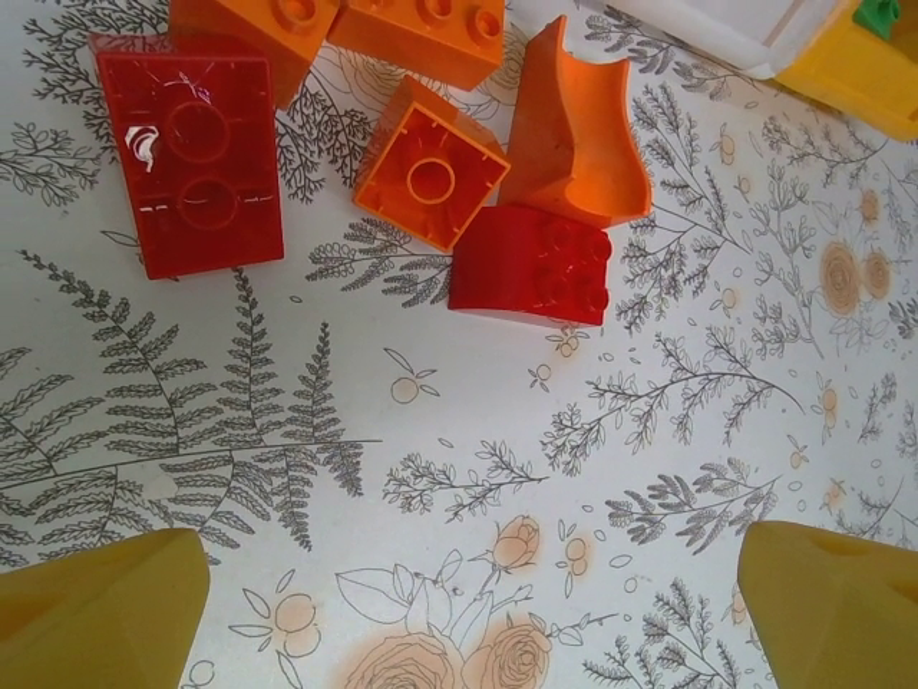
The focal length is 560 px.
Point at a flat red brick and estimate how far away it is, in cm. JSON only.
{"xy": [185, 158], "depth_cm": 12.0}
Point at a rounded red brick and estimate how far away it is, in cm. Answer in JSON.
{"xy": [530, 266], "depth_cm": 16.9}
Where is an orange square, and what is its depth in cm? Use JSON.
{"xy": [431, 174], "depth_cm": 15.3}
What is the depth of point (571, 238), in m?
0.175
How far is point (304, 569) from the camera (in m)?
0.150
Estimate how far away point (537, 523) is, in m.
0.189
